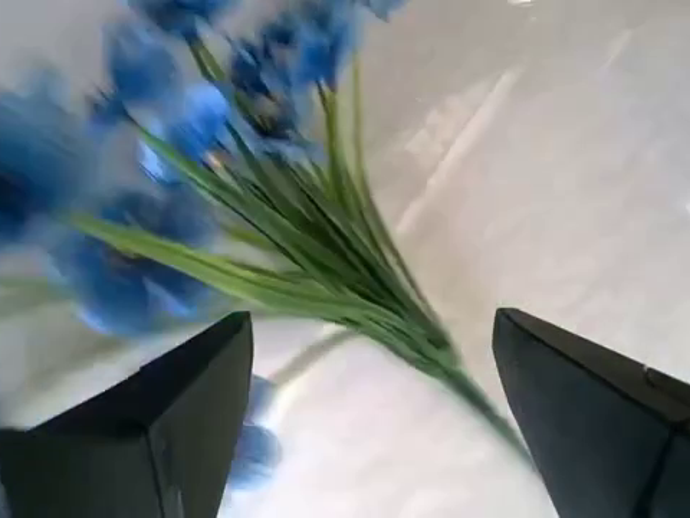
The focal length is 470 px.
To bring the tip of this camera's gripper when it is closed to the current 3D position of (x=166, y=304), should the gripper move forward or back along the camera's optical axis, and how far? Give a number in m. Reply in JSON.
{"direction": "forward", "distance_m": 0.047}

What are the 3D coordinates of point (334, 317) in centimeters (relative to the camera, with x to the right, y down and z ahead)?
(-0.4, 2.2, 17.8)

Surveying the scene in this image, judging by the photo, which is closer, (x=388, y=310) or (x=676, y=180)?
(x=388, y=310)

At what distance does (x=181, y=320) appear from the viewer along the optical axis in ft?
0.521

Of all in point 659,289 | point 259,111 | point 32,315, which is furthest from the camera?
point 659,289

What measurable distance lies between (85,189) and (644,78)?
25.8cm

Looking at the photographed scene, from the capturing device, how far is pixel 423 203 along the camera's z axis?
0.630 feet

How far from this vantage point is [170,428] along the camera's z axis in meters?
0.065

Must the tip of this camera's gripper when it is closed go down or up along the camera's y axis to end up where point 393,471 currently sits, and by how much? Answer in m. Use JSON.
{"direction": "down", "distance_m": 0.067}

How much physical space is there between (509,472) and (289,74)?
0.190 meters

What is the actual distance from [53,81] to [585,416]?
0.554 feet

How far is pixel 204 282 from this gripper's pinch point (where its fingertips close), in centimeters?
7.2

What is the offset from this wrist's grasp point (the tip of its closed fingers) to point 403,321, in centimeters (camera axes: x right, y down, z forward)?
(1.8, 0.7, 7.9)

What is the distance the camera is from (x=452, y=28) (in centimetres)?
19.6

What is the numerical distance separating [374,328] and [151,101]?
115mm

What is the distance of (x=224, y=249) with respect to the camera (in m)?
0.163

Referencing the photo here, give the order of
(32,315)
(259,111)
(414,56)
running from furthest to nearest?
(414,56) → (259,111) → (32,315)

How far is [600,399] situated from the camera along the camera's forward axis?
0.238 feet

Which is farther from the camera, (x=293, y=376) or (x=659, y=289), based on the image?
(x=659, y=289)

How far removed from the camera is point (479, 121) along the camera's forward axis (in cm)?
20.1

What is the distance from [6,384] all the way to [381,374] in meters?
0.129

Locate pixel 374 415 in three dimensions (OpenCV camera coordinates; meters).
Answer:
(0.011, 0.061, 0.185)

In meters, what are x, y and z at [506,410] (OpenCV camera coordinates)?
(0.071, 0.066, 0.208)

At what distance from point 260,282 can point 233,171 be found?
0.040 m

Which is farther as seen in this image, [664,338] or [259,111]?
[664,338]

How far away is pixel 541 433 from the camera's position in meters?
0.088

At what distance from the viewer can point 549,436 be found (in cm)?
8.6
